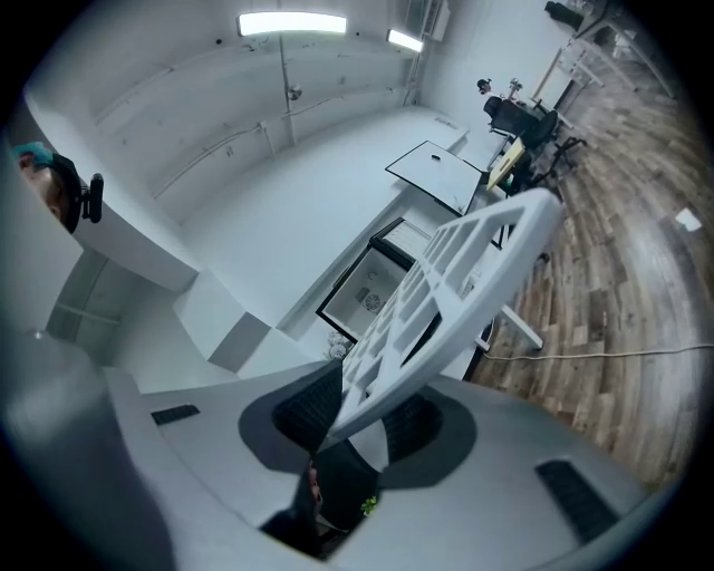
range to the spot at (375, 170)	150 cm
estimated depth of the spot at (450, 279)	8 cm
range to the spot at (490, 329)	125 cm
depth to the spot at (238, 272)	111 cm
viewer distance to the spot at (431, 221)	138 cm
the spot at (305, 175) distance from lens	145 cm
